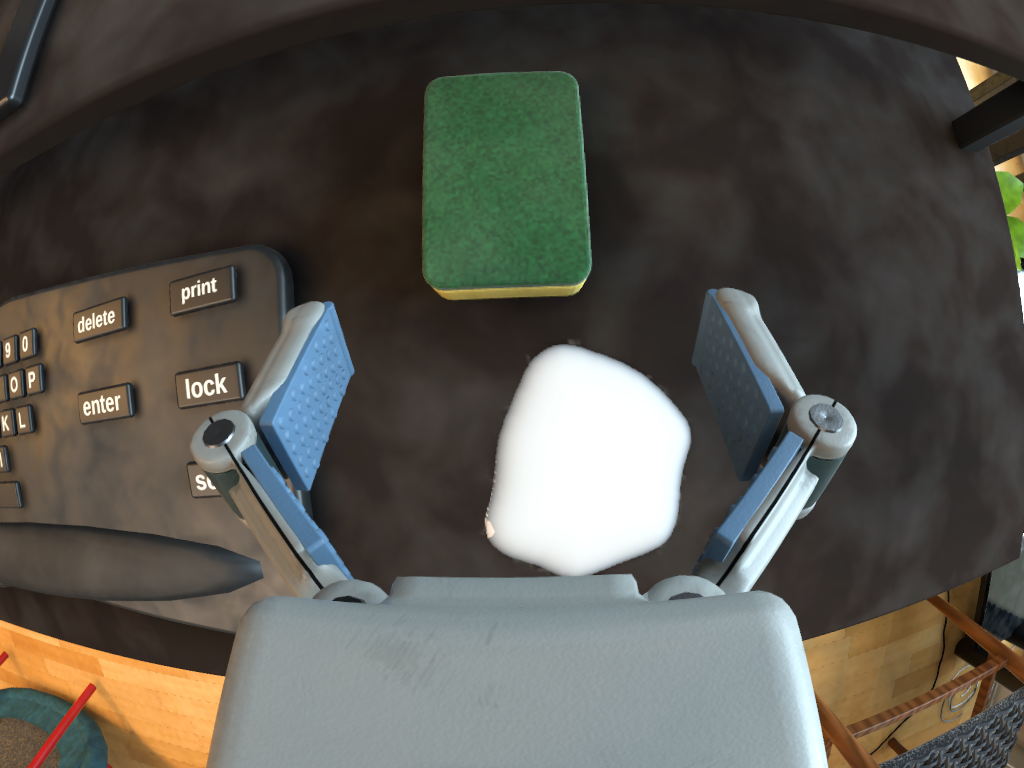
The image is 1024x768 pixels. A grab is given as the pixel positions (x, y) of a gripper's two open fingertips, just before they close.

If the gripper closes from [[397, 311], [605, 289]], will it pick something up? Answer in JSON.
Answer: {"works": false, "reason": "off_balance"}

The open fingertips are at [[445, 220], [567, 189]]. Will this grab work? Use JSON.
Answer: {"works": false, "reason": "too_narrow"}

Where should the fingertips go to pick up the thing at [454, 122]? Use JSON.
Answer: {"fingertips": [[409, 198], [605, 189]]}

